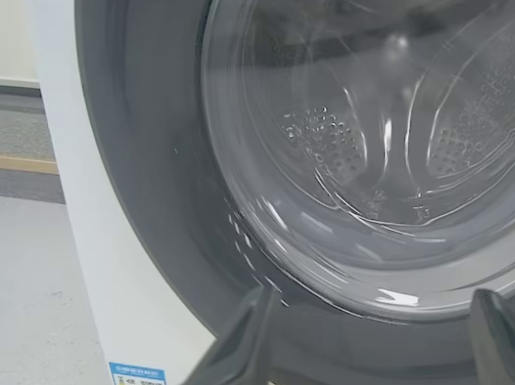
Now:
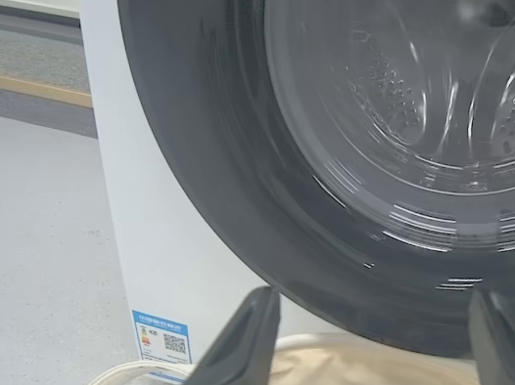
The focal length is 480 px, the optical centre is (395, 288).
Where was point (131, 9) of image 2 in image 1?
[93, 94]
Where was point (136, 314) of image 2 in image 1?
[113, 365]
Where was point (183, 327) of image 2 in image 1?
[160, 373]
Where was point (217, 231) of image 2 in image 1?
[186, 278]
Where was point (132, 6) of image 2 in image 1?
[94, 91]
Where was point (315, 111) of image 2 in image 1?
[264, 164]
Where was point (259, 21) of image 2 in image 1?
[207, 92]
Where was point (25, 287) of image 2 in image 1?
out of view
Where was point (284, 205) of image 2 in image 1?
[245, 248]
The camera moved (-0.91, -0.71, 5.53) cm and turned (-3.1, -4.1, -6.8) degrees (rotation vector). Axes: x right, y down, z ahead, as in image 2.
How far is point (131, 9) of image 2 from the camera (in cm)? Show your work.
Same point in image 1: (93, 94)
Lens distortion: too large to triangulate
Depth ≈ 32.2 cm
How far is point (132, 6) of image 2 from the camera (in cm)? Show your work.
Same point in image 1: (94, 91)
Lens distortion: too large to triangulate
Depth ≈ 32.1 cm
